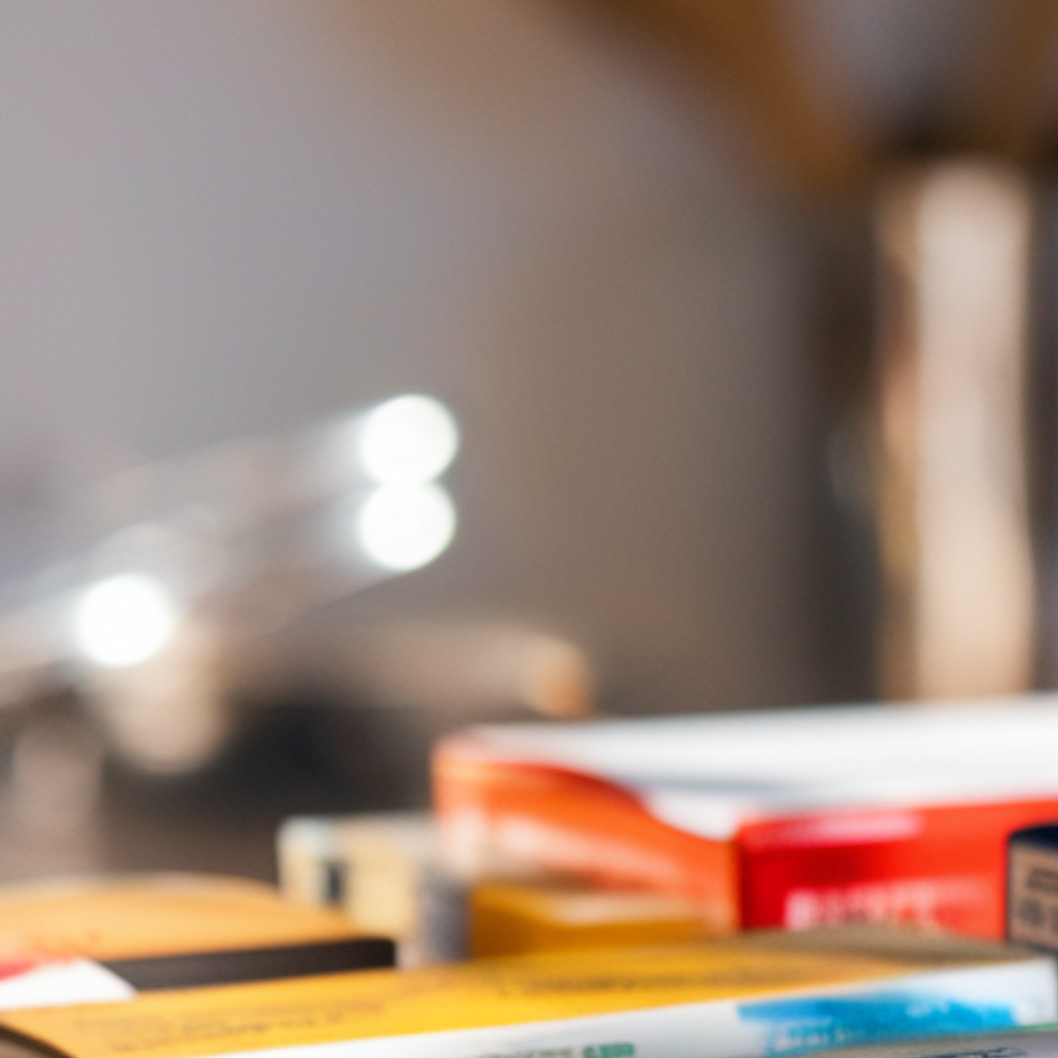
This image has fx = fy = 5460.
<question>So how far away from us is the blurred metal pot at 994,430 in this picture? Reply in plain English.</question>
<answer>Somewhere near 1.5 m.</answer>
